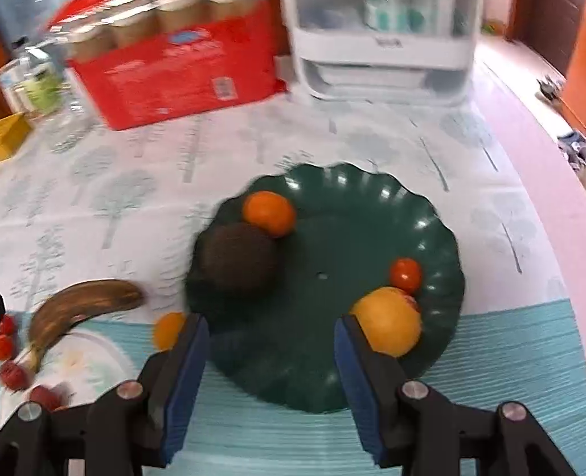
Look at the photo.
closer to viewer point column 24, row 1 vs point column 486, row 328 ... point column 486, row 328
point column 388, row 142 or point column 529, row 362 in front ... point column 529, row 362
which farther point column 478, row 209 vs point column 249, row 230 ... point column 478, row 209
point column 528, row 67 z-depth (centimetres) ... 191.1
point column 486, row 328 → point column 249, row 230 length (centimetres) ... 22.1
